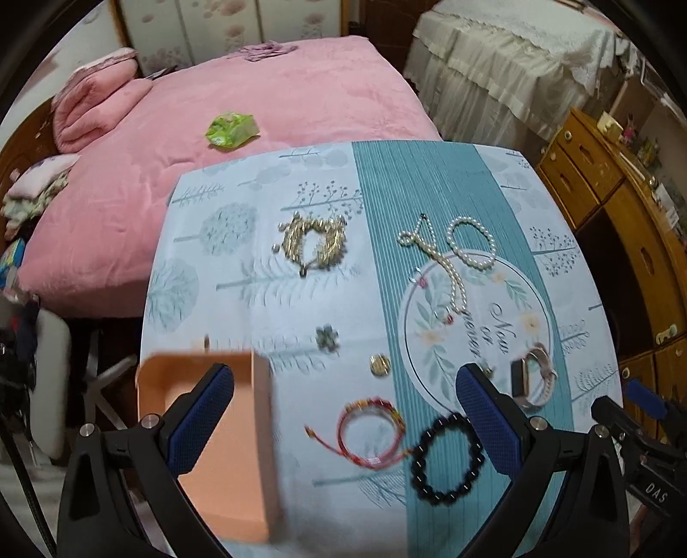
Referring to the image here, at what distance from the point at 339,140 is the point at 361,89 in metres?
0.356

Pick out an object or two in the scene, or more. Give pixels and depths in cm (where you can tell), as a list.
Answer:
- orange open box (219,433)
- pink bed (258,95): 72.4 cm
- black bead bracelet (447,459)
- green wrapper (230,129): 53.7 cm
- gold button (380,365): 24.4 cm
- blue patterned tablecloth (258,301): 27.3 cm

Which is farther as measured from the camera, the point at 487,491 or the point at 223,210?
the point at 223,210

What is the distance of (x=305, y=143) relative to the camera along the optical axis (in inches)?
22.66

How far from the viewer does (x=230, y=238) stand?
0.308 metres

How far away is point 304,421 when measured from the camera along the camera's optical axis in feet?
0.734

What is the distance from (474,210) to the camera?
326 millimetres

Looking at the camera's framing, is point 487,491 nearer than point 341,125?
Yes

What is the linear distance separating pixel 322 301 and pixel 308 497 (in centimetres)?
20.1

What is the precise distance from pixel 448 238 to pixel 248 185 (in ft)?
0.932

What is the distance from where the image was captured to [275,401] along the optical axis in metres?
0.231

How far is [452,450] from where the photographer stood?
208mm

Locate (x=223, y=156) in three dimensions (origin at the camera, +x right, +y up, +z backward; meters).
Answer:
(-0.299, 0.341, -0.559)

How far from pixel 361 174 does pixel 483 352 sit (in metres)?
0.280

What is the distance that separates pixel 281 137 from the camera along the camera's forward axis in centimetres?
58.6

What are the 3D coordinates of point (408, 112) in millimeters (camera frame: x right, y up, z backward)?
(197, 532, -637)

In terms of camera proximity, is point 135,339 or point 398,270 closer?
point 398,270

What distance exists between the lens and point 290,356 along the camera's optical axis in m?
0.249
